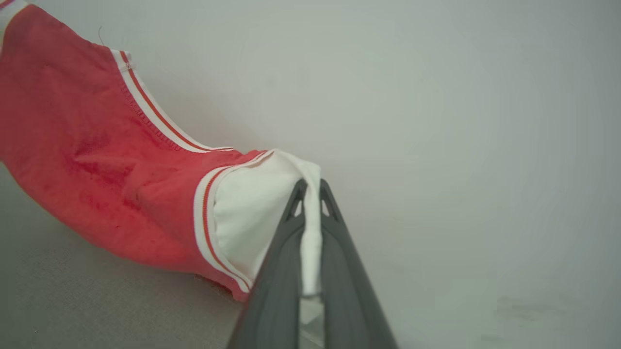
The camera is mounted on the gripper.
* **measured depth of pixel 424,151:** 28.9 cm.
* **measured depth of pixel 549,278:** 30.7 cm.
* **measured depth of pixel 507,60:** 22.4 cm.
